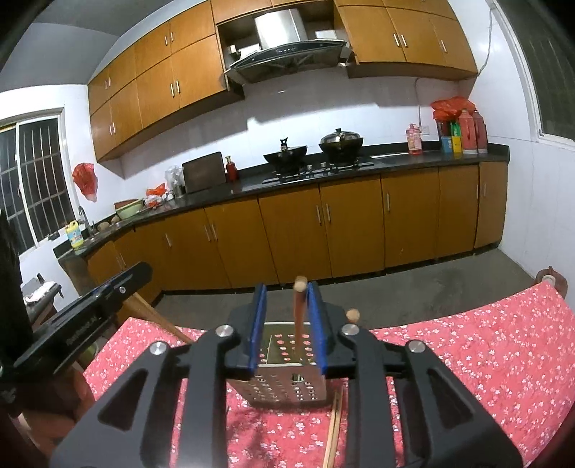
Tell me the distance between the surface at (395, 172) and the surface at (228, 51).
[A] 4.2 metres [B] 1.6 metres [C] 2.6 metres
B
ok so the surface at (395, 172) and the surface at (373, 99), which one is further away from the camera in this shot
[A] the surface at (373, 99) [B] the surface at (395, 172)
A
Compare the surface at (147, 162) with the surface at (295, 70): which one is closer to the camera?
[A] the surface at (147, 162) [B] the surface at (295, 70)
B
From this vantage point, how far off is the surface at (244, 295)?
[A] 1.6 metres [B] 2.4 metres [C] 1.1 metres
A
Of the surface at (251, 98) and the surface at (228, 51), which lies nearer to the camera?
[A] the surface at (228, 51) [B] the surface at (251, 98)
A
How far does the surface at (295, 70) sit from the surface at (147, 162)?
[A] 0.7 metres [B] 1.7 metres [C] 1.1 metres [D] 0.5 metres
B
